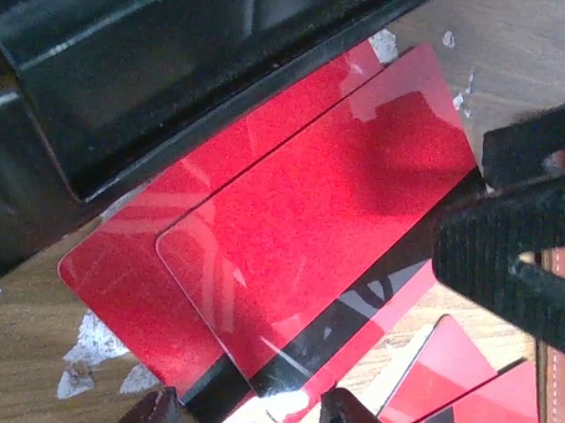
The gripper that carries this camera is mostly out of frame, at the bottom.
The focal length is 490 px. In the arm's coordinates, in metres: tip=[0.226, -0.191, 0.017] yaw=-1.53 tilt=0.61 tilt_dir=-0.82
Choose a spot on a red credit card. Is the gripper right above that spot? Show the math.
Red credit card: at (276, 259)
Spot straight below the gripper: (225, 405)
Error right in the image ≈ 0.012 m
Error up in the image ≈ 0.031 m
Image right, in the arm's axes = (cos(yaw), sin(yaw)) = (cos(-1.53), sin(-1.53)) = (0.041, -0.999)
Image up, in the arm's axes = (-sin(yaw), cos(yaw)) = (0.999, 0.041)
Move = error right * image right + error up * image up = 0.012 * (0.041, -0.999) + 0.031 * (0.999, 0.041) = (0.031, -0.011) m
Target = tip + move = (0.226, -0.191) + (0.031, -0.011) = (0.257, -0.202) m
Distance to move = sqrt(0.031^2 + (-0.011)^2) = 0.033 m
Lined up (within 0.02 m)? 0.033 >= 0.02, so no
